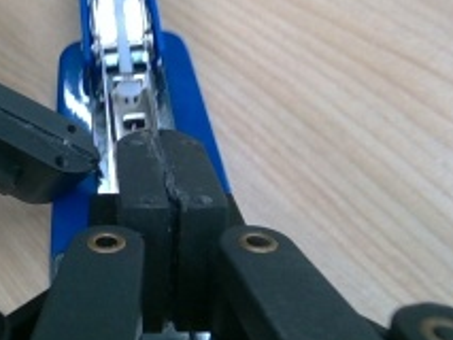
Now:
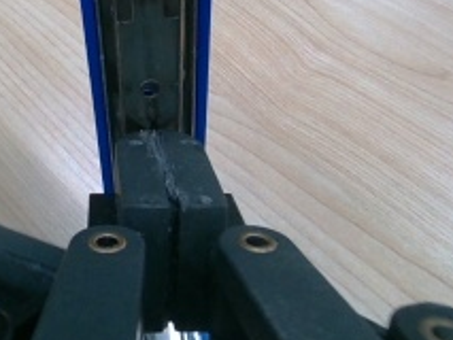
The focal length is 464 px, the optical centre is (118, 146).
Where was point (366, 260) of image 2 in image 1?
[336, 45]
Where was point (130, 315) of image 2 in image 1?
on the gripper
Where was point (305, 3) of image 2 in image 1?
out of view
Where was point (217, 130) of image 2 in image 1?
out of view
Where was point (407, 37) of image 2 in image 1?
out of view
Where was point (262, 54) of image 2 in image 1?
out of view
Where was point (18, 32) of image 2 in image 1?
out of view
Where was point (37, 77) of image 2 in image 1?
out of view
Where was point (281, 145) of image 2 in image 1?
out of view
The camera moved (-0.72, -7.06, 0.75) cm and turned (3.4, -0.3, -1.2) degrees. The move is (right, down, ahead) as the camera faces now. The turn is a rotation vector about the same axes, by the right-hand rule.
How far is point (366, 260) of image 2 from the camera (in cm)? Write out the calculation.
Match in image 1: (336, 45)
Lens distortion: small
Corrected for the turn = (336, 45) rotated by (-3.4, 0.3, 1.2) degrees = (338, 78)
Parallax in y = 78 − 260 = -182 px
Pixels from centre = 78 − 146 = -68 px
Depth = (focal length × move down − pixels from centre × move ahead) / parallax = (464 × (-7.06) − (-68) × 0.75) / (-182) = (-3275.84 − (-51)) / (-182) = -3224.84 / (-182) = 17.7 cm
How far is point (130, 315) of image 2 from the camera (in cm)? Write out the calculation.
Match in image 1: it moves with the camera, so can't triangulate
Estimated depth ≈ 5.5 cm
